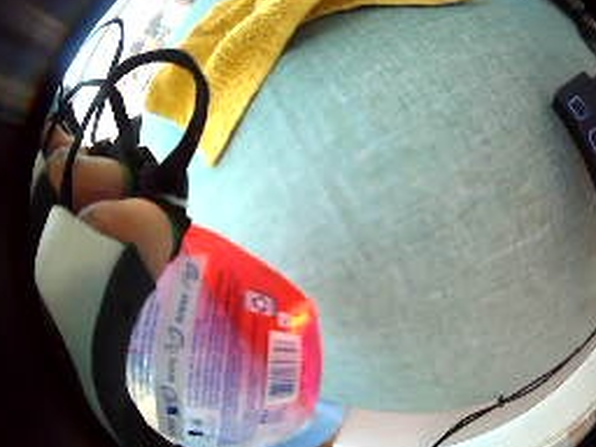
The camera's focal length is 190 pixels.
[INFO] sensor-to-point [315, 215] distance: 5 inches
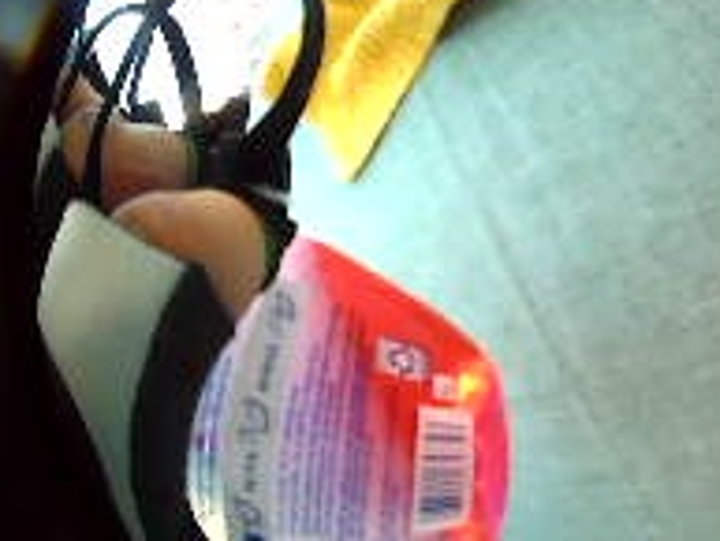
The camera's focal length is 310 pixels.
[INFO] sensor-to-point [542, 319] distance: 5 inches
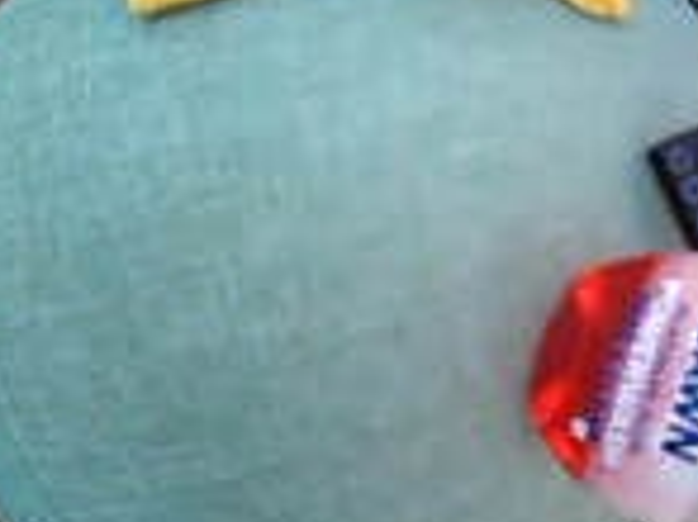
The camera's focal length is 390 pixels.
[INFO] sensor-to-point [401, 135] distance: 6 inches
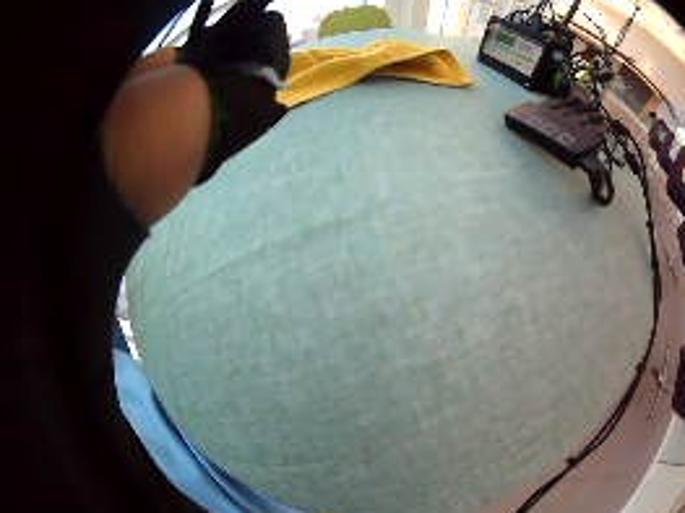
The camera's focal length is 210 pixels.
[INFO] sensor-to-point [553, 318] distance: 3 inches
